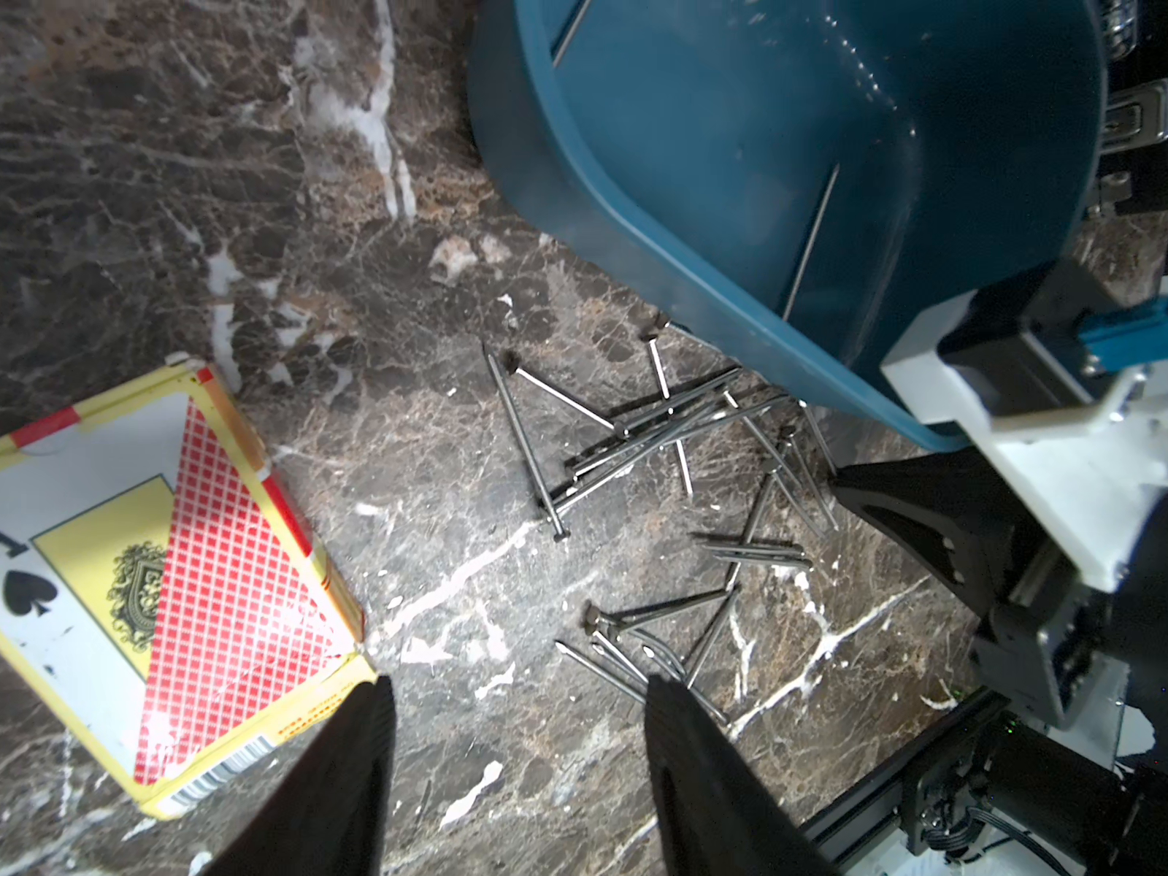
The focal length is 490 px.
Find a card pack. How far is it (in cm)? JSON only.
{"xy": [138, 577], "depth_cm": 12.3}
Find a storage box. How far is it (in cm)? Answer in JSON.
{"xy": [744, 114], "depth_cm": 19.9}
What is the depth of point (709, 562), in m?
0.23
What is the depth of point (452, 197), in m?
0.16
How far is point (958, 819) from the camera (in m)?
0.37
